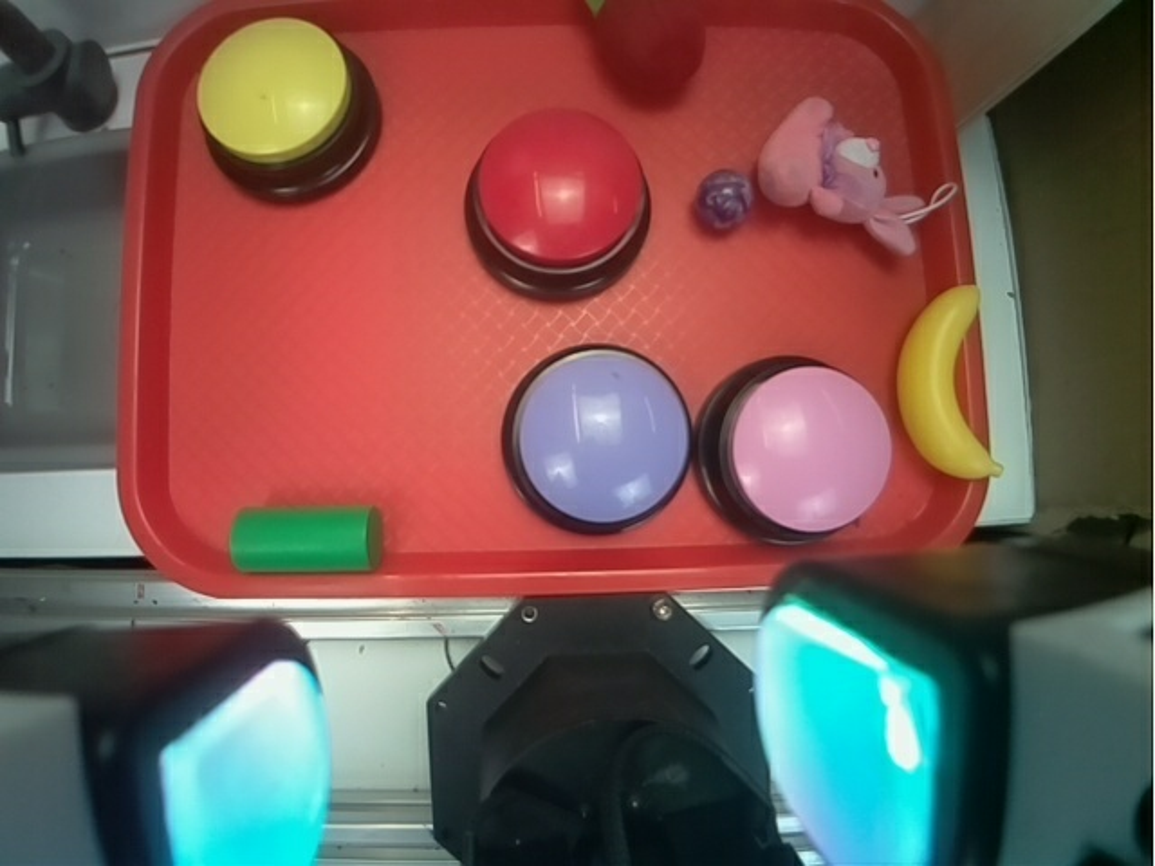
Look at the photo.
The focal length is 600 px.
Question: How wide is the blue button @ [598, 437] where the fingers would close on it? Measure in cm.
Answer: Looks like 8.0 centimeters.

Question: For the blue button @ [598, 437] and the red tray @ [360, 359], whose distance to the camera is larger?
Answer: The red tray is deeper.

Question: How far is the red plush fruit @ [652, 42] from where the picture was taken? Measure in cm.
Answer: Approximately 25.8 centimeters.

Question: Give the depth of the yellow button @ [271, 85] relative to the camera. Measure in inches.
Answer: Roughly 10.3 inches from the viewpoint.

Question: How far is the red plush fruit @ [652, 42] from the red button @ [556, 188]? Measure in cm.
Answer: Looks like 8.4 centimeters.

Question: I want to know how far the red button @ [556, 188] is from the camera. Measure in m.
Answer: Its depth is about 0.251 meters.

